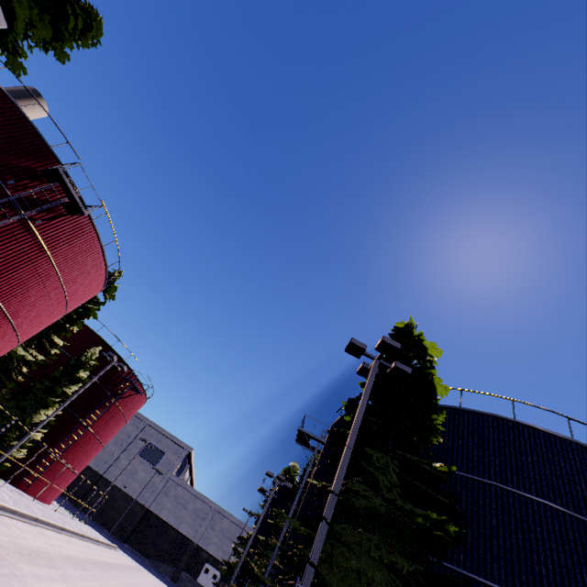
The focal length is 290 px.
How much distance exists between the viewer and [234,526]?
50.4m

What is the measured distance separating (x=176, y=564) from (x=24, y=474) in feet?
124

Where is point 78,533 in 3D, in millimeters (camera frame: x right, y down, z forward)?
(-17427, 19434, 23781)

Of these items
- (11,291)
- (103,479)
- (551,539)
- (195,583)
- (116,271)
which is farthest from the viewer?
(103,479)

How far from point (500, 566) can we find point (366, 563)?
574 cm

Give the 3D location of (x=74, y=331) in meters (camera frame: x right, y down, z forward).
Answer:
(-20.05, 3.49, 26.91)

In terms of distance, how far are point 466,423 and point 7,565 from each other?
57.7ft

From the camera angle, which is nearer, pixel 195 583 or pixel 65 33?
pixel 65 33

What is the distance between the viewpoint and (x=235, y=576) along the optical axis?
2030 centimetres

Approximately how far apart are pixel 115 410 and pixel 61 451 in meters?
5.39

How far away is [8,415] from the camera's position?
2175 cm

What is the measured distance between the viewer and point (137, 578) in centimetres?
2556

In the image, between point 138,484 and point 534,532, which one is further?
point 138,484

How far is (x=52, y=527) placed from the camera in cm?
1970

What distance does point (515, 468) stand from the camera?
11.4 metres

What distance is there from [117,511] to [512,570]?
5955cm

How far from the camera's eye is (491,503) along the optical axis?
10.7m

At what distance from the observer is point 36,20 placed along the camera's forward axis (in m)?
12.8

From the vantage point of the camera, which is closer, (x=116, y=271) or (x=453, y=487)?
(x=453, y=487)

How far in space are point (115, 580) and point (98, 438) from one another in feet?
50.0

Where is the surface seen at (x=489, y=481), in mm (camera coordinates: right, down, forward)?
(7490, 7174, 11227)

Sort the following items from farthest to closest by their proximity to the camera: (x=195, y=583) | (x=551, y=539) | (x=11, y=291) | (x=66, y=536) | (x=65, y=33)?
1. (x=195, y=583)
2. (x=66, y=536)
3. (x=11, y=291)
4. (x=65, y=33)
5. (x=551, y=539)

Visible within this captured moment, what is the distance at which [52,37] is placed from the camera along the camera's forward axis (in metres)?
13.8
